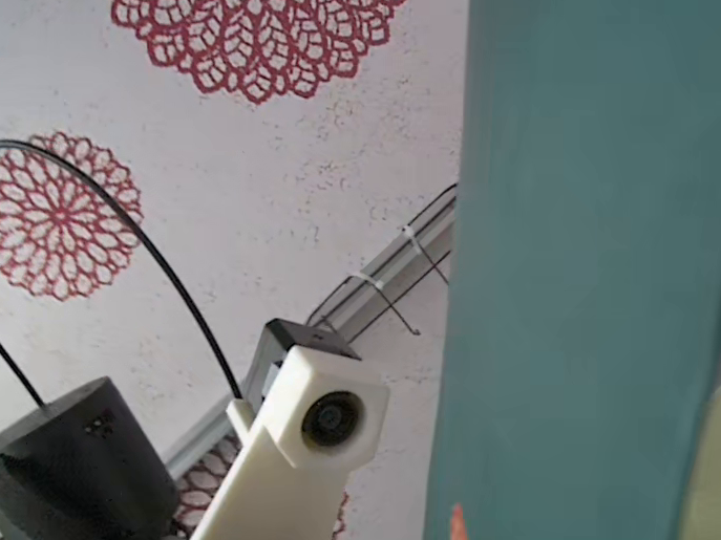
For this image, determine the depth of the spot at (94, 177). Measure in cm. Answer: Approx. 83.2cm.
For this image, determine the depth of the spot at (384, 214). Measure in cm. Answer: Approx. 86.6cm.
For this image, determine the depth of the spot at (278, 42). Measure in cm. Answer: Approx. 87.9cm.
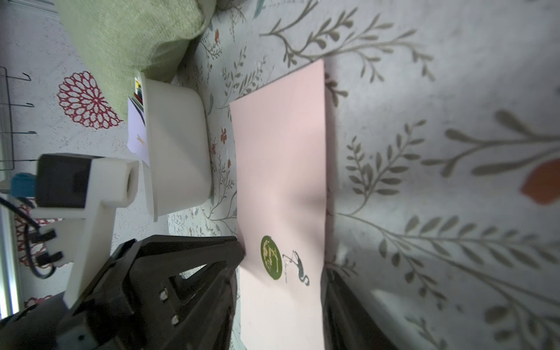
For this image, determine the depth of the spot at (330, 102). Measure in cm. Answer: Approx. 9.4cm.
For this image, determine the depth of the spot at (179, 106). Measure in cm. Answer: Approx. 21.5cm.
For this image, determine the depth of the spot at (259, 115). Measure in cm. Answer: Approx. 14.2cm.
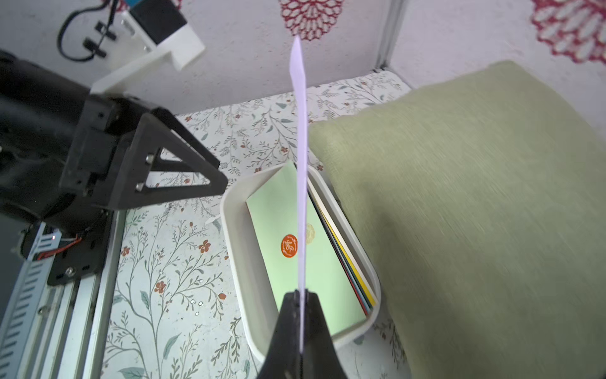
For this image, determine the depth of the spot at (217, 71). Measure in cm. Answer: Approx. 56.7cm.
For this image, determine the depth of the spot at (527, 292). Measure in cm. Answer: Approx. 19.1cm.
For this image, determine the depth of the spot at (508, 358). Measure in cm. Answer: Approx. 17.9cm.
